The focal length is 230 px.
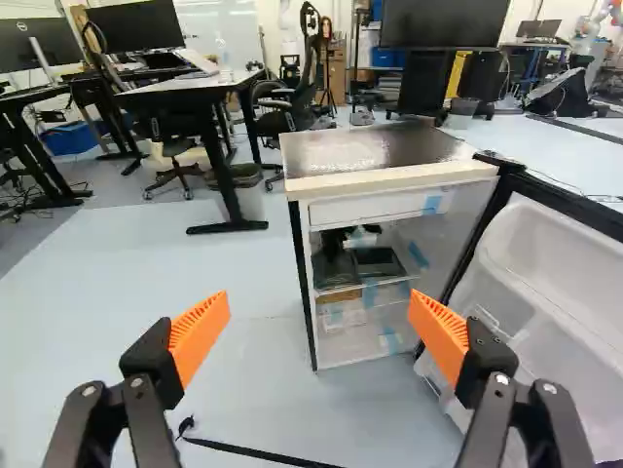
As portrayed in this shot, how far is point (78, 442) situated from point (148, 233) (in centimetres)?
175.0

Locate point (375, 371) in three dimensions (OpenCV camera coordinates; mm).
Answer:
(194, 464, 834)

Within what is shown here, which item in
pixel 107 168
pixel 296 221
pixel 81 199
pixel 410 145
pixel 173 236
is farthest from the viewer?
pixel 107 168

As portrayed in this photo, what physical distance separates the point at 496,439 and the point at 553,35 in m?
7.42

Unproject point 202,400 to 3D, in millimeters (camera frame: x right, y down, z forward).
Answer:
(-386, 515, 755)

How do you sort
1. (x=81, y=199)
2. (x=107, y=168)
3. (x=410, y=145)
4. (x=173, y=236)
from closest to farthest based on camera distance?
(x=410, y=145)
(x=173, y=236)
(x=81, y=199)
(x=107, y=168)

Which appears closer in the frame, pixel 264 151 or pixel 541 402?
pixel 541 402

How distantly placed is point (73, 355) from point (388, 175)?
1281 mm

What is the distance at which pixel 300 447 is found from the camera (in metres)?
0.66

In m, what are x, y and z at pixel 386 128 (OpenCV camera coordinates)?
(0.198, -0.344, 0.700)

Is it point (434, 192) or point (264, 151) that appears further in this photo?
point (264, 151)

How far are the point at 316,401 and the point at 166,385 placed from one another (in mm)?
788

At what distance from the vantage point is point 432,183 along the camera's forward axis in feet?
1.51

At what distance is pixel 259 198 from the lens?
1.58 meters

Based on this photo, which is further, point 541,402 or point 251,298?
point 251,298

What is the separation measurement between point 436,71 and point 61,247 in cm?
442.2

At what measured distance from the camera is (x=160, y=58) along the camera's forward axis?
158.8cm

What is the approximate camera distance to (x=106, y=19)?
1434mm

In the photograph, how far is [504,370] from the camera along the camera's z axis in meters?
0.11

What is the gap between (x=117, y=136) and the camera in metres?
2.74

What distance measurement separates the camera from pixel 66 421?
0.08 m

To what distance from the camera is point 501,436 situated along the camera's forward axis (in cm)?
8.2

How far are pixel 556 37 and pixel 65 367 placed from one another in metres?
8.07
